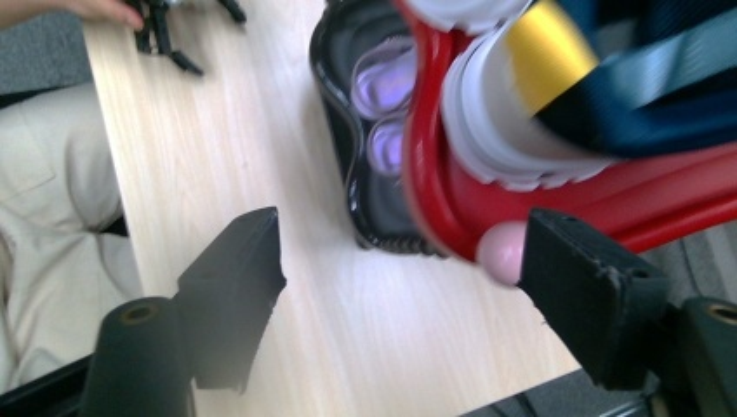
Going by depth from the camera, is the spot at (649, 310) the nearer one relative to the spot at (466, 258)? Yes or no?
Yes

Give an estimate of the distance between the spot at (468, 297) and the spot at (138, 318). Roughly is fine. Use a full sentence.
The segment joining the spot at (468, 297) and the spot at (138, 318) has a length of 504 mm.

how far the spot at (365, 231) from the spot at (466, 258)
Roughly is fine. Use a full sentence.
Measured point to point, the spot at (365, 231) and the spot at (466, 258) are 213 mm apart.

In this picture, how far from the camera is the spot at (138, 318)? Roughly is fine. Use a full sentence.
Seen from the camera, the spot at (138, 318) lies at a depth of 64 mm.

